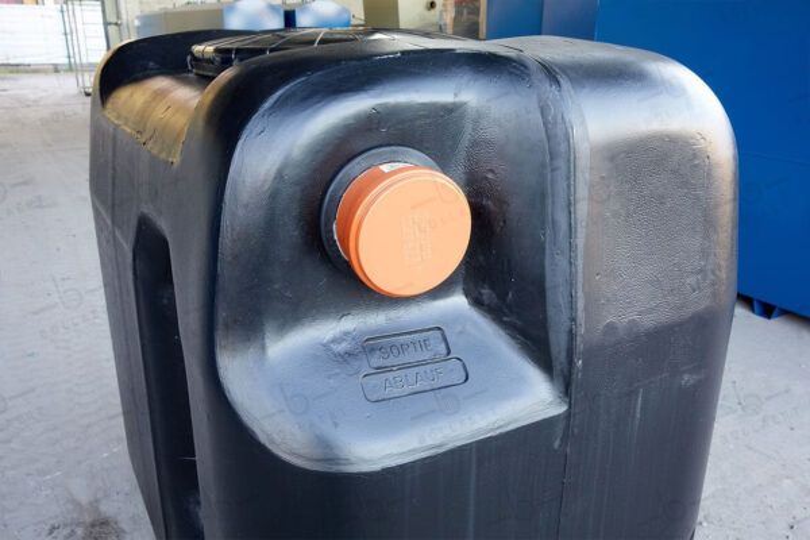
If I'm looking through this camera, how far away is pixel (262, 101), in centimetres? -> 94.2cm or so.
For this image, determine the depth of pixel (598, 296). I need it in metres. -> I'd say 1.061m.
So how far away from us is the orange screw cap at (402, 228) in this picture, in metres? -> About 0.957m from the camera.
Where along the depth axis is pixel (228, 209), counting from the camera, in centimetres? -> 94.9cm or so.
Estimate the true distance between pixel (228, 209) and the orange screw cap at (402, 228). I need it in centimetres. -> I get 16.1cm.
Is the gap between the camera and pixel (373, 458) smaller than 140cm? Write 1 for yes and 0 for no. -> 1
